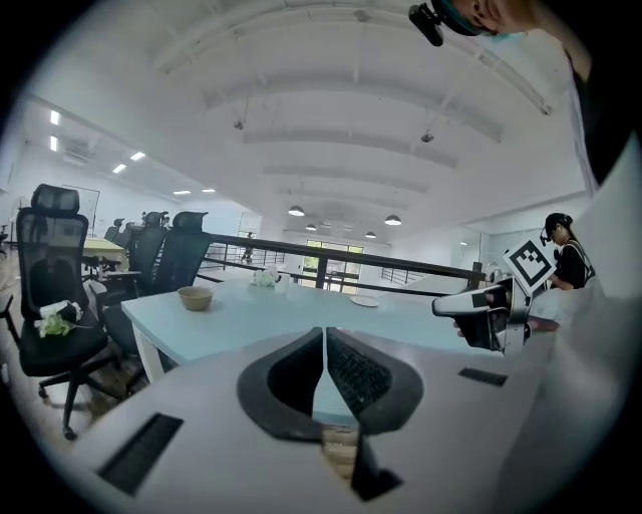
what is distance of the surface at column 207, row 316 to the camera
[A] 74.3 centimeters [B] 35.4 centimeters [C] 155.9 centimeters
B
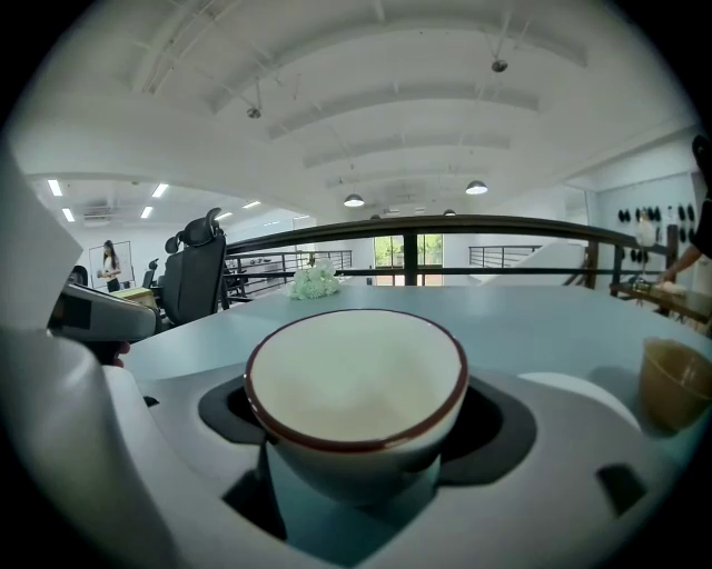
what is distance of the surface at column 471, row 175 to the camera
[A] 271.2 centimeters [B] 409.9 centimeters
B
